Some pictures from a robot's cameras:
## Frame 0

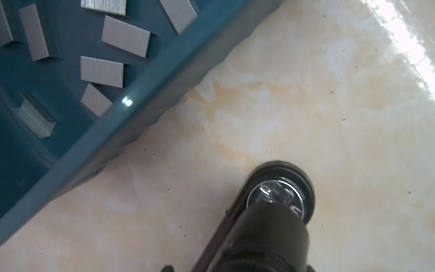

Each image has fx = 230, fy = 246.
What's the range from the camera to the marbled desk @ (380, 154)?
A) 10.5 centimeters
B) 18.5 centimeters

A

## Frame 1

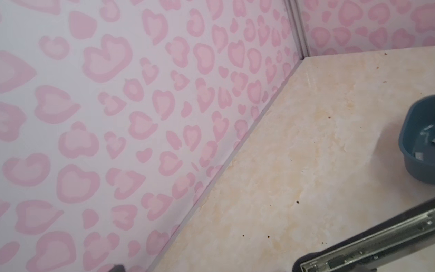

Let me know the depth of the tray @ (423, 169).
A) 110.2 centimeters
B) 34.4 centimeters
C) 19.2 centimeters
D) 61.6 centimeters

B

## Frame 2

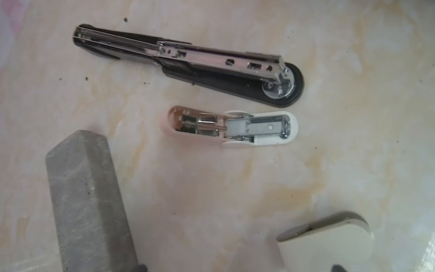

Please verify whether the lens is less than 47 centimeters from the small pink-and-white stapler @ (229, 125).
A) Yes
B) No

A

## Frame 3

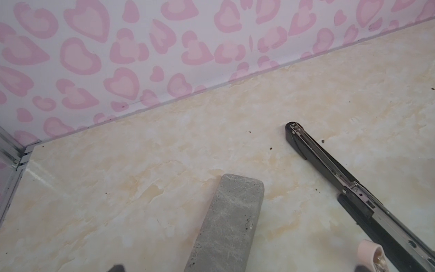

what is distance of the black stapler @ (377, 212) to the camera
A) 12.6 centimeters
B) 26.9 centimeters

B

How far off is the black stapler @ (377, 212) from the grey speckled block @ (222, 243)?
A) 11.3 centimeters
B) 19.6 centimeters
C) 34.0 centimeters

B

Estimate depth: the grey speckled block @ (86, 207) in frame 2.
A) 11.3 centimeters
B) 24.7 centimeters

B

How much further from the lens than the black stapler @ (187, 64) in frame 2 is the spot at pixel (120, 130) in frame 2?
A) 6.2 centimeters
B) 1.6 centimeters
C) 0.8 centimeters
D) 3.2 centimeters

A

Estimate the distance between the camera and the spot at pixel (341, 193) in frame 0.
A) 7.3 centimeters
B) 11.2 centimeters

B

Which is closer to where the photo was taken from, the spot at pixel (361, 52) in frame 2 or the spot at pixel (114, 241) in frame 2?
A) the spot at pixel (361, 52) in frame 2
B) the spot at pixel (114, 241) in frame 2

A

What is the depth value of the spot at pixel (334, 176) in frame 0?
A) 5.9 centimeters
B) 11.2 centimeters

B

